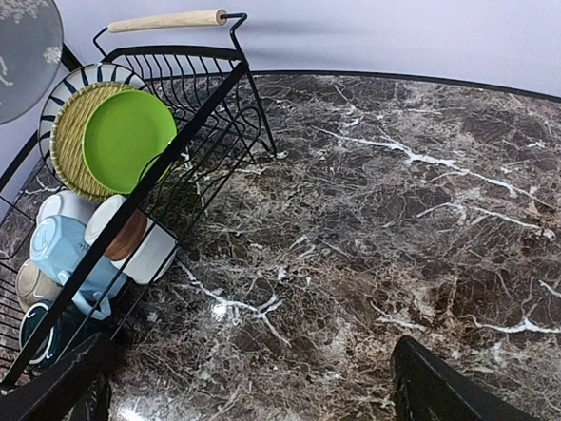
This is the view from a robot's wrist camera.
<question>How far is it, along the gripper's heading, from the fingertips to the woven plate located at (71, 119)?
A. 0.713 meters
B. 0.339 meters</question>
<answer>B.</answer>
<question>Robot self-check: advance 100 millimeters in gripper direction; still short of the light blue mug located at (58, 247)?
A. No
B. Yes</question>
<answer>B.</answer>
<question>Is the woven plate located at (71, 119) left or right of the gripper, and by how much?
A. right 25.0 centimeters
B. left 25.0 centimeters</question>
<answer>B.</answer>
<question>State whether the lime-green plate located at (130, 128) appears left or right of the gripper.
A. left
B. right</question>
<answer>A.</answer>
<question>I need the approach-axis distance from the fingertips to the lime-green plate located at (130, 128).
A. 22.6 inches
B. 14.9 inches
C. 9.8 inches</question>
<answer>B.</answer>
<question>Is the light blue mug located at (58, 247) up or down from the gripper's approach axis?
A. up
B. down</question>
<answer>B.</answer>
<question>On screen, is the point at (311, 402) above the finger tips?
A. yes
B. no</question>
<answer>B.</answer>
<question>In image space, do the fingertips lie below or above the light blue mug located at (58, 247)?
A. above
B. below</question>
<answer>B.</answer>
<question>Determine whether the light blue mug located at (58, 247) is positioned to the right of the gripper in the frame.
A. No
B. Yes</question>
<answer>A.</answer>
